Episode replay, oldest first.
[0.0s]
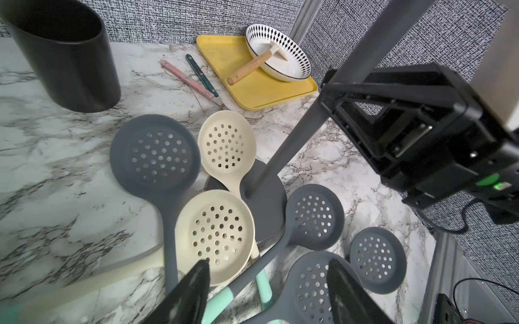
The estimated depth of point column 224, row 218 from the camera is 23.4 cm.
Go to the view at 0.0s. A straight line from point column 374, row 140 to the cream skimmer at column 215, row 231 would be 19.6 cm long.
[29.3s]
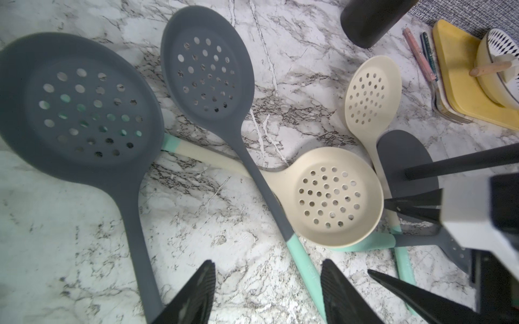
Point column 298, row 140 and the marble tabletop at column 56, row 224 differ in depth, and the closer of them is the marble tabletop at column 56, row 224.
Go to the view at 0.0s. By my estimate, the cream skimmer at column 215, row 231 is 22.7 cm from the camera.
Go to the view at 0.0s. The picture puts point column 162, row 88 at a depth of 31.5 cm.
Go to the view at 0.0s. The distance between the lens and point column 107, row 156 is 23.1 cm.
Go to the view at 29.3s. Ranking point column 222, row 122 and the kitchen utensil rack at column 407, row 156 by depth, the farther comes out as the kitchen utensil rack at column 407, row 156.
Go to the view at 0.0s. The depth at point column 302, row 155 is 39.4 cm.
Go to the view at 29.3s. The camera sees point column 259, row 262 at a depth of 18.5 cm.
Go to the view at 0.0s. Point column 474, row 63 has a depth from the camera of 37.5 cm.
